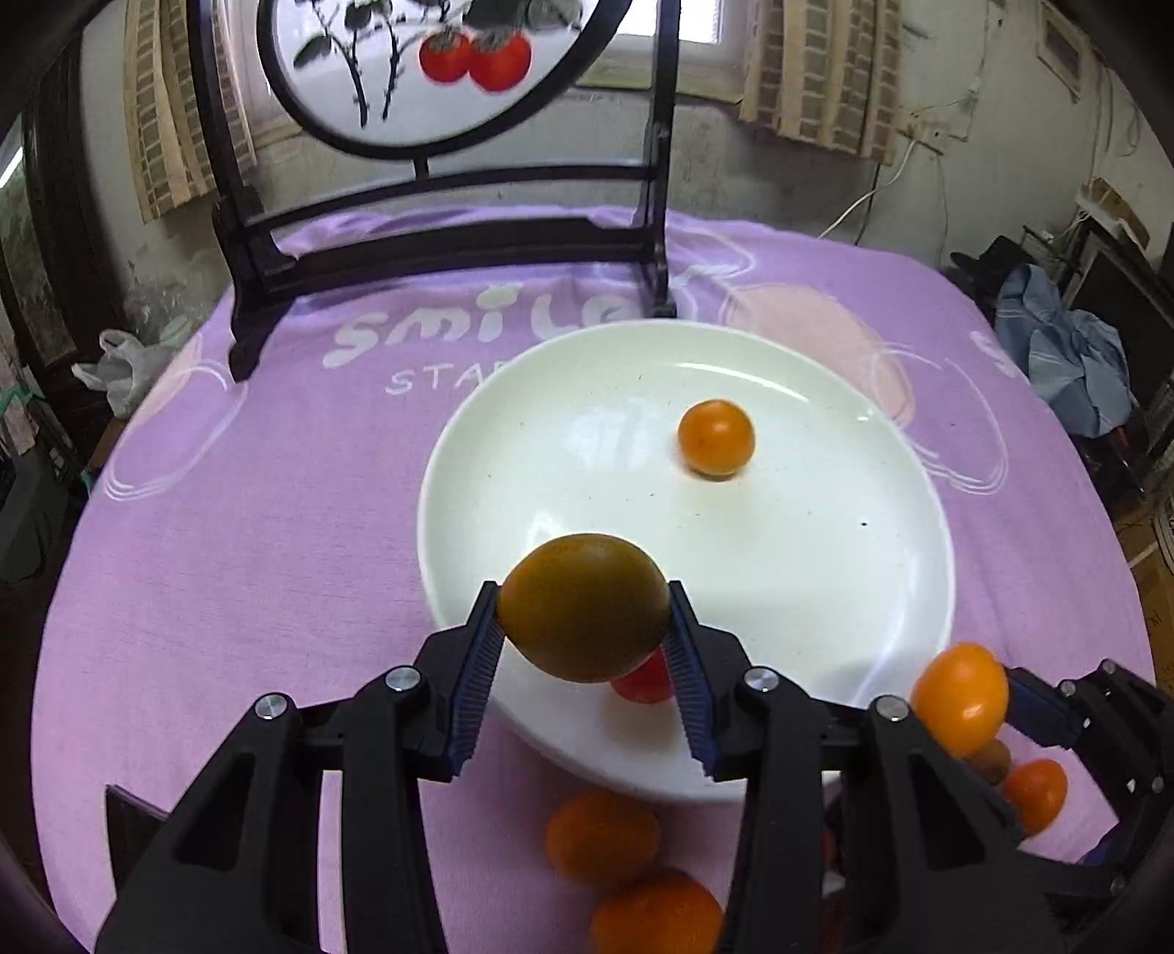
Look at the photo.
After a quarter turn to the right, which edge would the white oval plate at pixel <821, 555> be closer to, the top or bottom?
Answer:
bottom
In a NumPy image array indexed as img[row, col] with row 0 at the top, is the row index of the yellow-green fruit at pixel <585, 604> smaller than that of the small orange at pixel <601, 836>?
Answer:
yes
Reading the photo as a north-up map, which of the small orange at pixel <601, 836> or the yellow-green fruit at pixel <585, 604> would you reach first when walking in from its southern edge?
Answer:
the small orange
